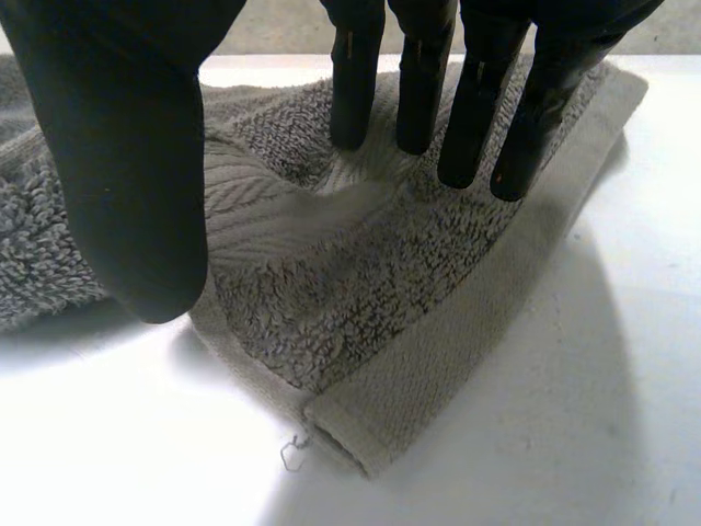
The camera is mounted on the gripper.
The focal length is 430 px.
In three-dimensional space, how far apart are the surface at (x=225, y=42) and the surface at (x=284, y=27)? A rough figure will do.
=> around 110 mm
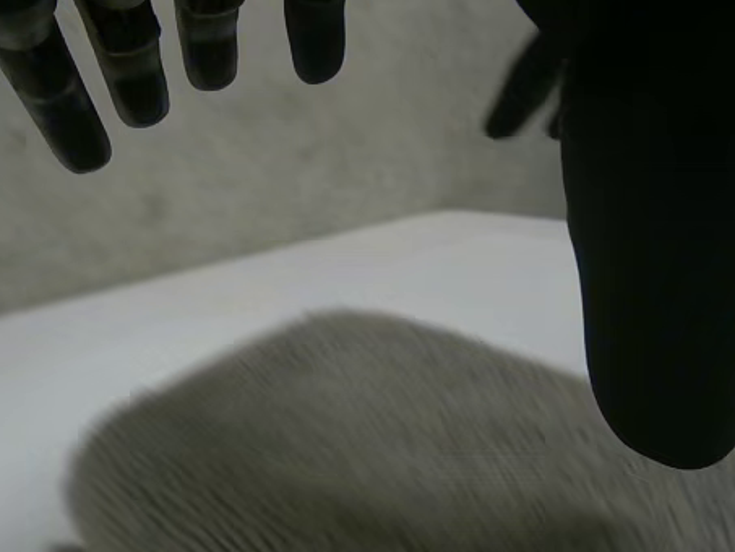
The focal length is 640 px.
In three-dimensional space, how far apart are the surface at (x=361, y=67) and the surface at (x=2, y=361)? A rough figure will do.
=> around 545 mm
